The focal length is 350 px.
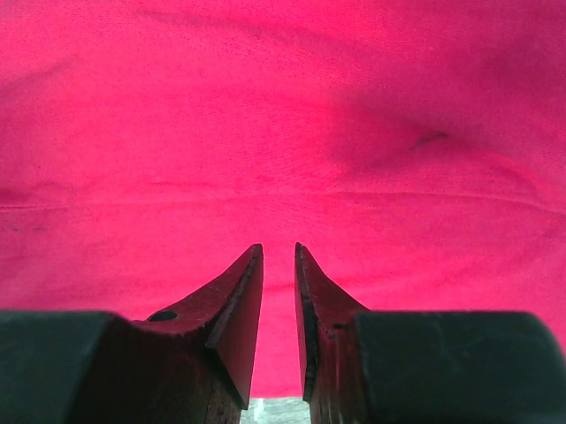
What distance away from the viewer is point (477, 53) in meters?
0.157

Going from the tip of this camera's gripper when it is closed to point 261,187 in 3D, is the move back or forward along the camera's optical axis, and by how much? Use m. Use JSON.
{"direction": "forward", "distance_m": 0.050}

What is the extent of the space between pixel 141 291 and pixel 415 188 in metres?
0.197

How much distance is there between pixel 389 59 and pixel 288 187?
8.3 cm

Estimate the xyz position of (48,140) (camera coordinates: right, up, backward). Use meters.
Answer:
(-0.139, 0.040, -0.197)

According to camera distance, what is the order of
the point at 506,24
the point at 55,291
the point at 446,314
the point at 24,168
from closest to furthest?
the point at 446,314, the point at 506,24, the point at 24,168, the point at 55,291

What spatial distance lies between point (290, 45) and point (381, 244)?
12.2 centimetres

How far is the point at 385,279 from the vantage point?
0.730 feet

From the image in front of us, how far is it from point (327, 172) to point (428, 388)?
16.6 centimetres

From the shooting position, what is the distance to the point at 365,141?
0.181 m

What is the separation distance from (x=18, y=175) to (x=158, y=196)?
88 mm

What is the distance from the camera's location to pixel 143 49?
17.0 cm

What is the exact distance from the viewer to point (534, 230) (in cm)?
19.6

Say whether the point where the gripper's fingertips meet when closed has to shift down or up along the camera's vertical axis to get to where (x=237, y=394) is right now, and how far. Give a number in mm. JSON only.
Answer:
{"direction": "down", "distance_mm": 25}

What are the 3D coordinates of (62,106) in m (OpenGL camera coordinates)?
(-0.124, 0.057, -0.187)

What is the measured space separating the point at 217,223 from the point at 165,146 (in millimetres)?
55

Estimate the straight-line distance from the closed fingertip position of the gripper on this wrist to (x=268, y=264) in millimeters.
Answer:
78

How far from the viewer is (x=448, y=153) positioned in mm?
180

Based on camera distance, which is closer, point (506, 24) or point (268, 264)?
point (506, 24)

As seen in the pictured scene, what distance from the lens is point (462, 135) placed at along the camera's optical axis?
0.175 m

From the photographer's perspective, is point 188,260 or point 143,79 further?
point 188,260

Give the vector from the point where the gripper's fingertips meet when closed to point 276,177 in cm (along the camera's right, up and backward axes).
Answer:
(-0.3, 3.7, -4.7)

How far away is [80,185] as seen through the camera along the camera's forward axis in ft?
0.688

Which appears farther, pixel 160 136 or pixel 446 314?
pixel 160 136

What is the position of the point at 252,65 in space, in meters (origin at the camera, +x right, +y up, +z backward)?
(-0.018, 0.071, -0.169)

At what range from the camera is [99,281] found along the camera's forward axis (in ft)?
0.808

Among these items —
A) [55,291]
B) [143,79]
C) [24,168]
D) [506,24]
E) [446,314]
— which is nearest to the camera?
[446,314]
